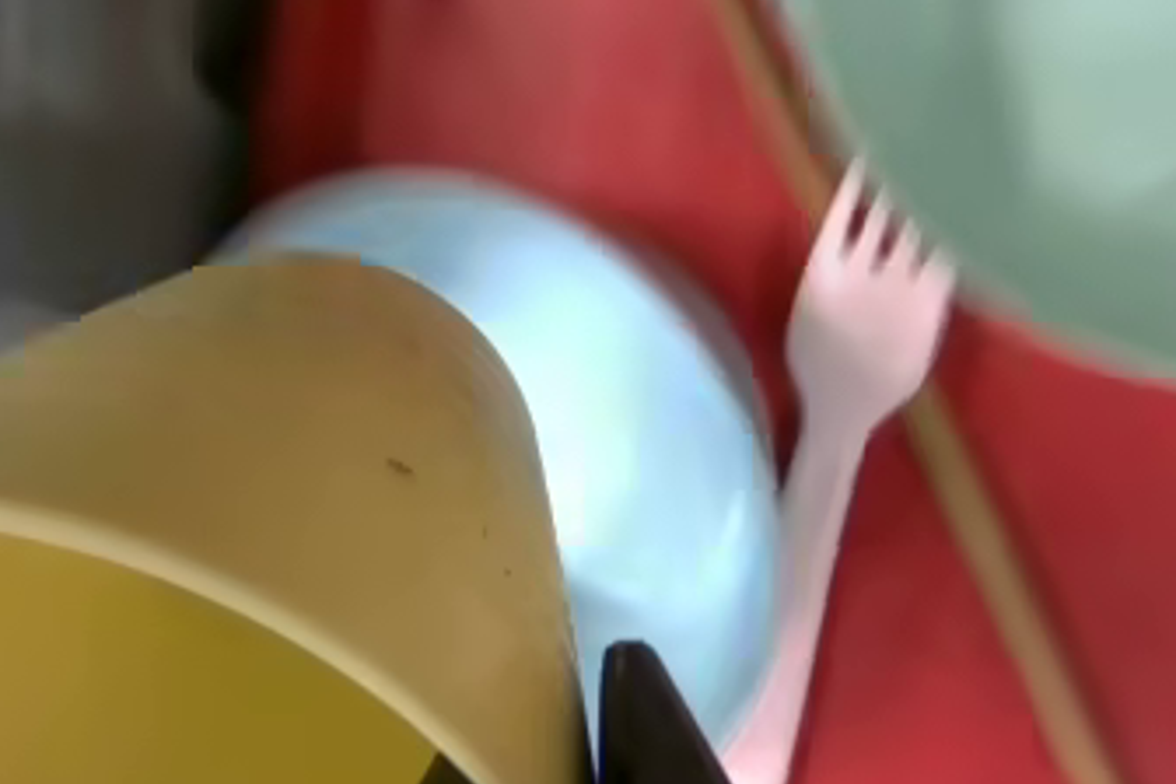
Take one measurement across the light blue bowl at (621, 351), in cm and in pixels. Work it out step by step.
Actual size ≈ 10.6 cm
Opposite edges: (386, 172), (764, 667)
Apparent size = √((764 - 386)² + (667 - 172)²) = 623 px
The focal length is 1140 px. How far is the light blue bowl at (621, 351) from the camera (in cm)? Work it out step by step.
Distance from the camera = focal length · actual size / apparent size = 1140 · 10.6 / 623 = 19.4 cm
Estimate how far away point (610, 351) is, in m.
0.184
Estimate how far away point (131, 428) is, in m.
0.070
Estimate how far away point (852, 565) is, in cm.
22.1
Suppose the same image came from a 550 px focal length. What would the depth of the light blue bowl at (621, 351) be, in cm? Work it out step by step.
Distance from the camera = focal length · actual size / apparent size = 550 · 10.6 / 623 = 9.4 cm
